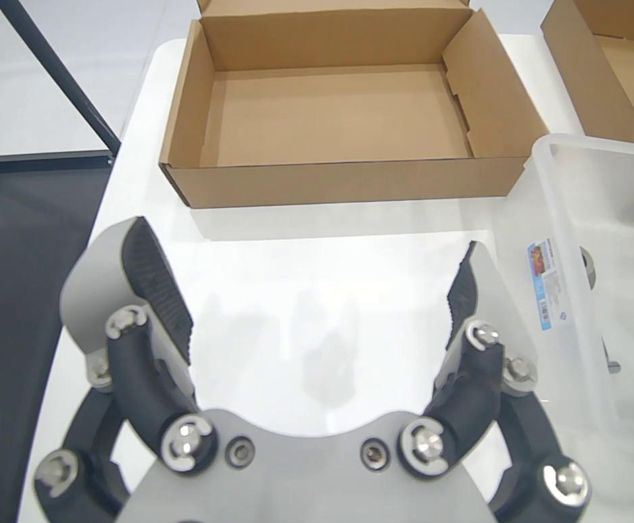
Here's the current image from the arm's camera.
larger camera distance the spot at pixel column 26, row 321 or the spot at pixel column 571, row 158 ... the spot at pixel column 26, row 321
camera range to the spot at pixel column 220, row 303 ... 0.271m
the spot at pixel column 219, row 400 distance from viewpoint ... 0.246m
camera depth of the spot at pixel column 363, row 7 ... 0.326m
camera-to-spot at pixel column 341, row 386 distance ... 0.254m
